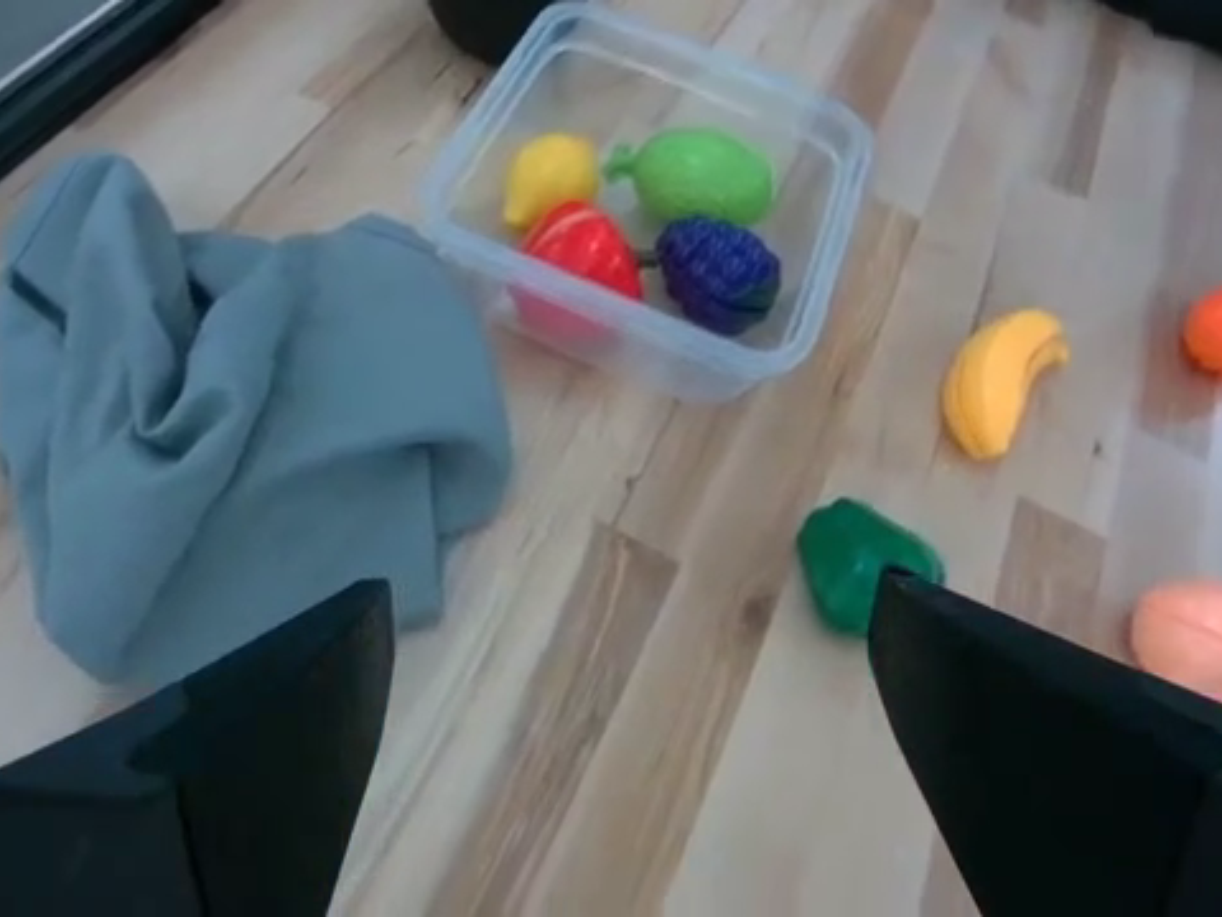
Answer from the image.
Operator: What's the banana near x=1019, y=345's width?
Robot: 1.4 in.
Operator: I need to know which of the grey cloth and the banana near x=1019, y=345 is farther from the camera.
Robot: The banana.
